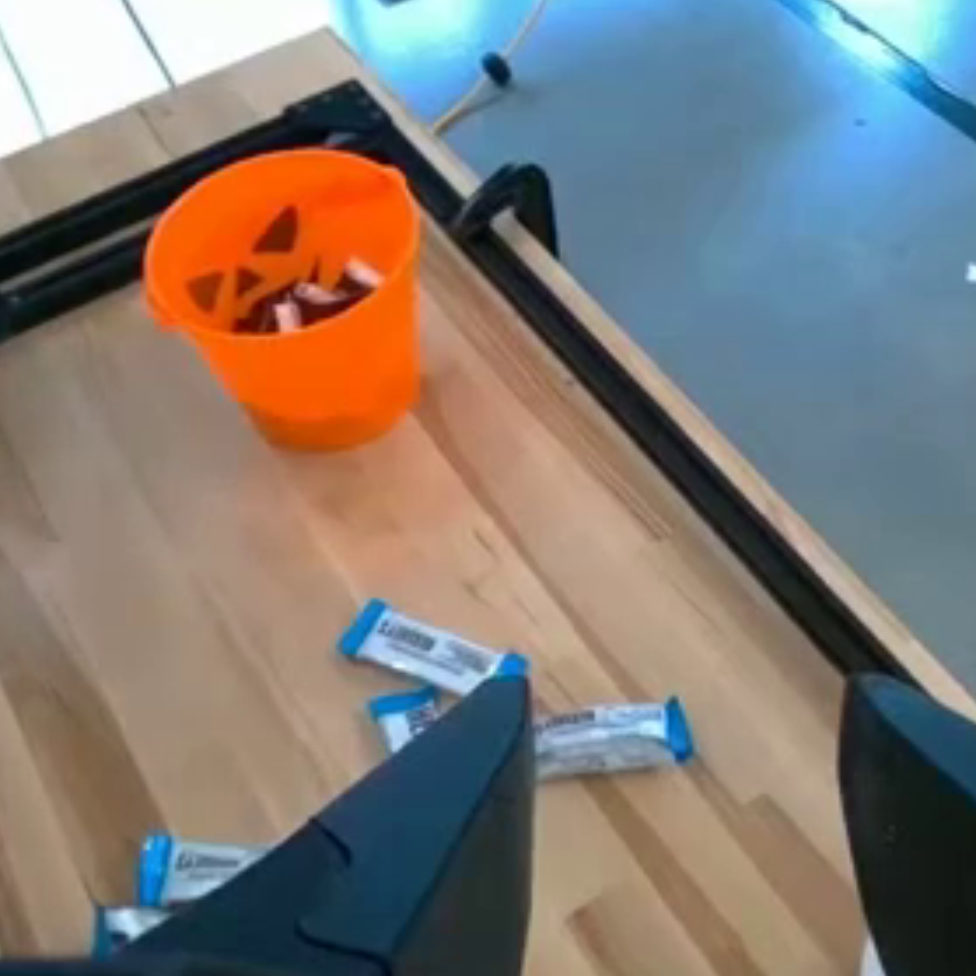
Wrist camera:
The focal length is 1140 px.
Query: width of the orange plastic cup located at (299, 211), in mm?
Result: Around 141 millimetres across.
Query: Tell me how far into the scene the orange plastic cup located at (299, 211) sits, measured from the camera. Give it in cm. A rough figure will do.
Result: Roughly 67 centimetres from the viewpoint.
